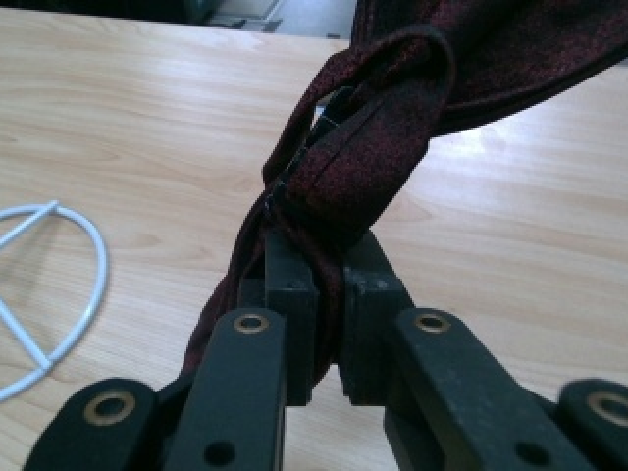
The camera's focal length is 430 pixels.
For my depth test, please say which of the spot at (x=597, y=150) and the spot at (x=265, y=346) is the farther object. I'd go with the spot at (x=597, y=150).
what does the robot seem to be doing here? gripping and handling some fabric
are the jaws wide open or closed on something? they're closed on something.
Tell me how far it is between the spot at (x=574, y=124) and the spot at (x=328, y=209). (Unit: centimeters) About 30.2cm, straight-line.
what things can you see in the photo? dark red cloth, white cable, black gripper, wood-look table
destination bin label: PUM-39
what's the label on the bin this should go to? the bin label is PUM-39.
